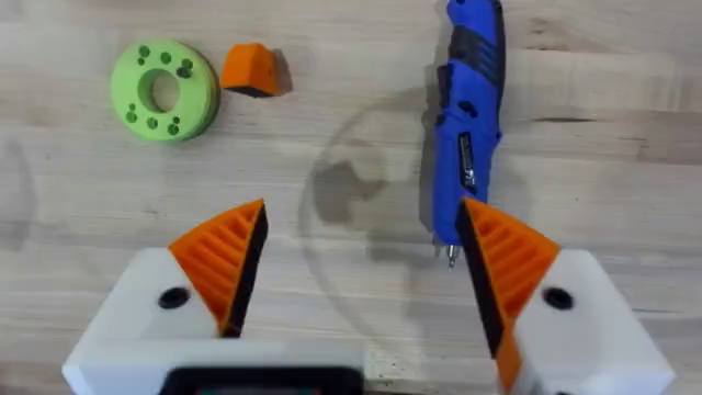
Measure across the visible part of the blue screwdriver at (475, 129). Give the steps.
True size ≈ 5.2 cm
Edge pixels: (434, 127), (499, 131)
Apparent size = √((499 − 434)² + (131 − 127)²) = 65 px
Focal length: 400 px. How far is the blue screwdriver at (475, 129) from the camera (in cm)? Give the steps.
Distance from the camera = focal length × true size / apparent size = 400 × 5.2 / 65 = 32.0 cm
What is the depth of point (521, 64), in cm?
35.0
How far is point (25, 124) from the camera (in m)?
0.378
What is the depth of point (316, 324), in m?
0.395
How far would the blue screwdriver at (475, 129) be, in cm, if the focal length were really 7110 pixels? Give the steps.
Distance from the camera = focal length × true size / apparent size = 7110 × 5.2 / 65 = 568.8 cm
